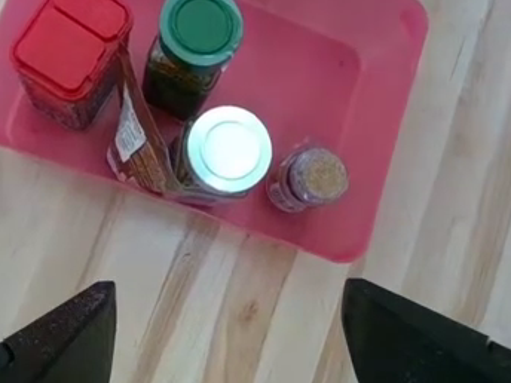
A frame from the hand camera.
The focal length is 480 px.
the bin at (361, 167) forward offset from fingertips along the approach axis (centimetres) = 24
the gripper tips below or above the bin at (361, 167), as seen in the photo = below
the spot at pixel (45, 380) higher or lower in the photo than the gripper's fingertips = lower
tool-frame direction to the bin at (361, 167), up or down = down
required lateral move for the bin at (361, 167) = right
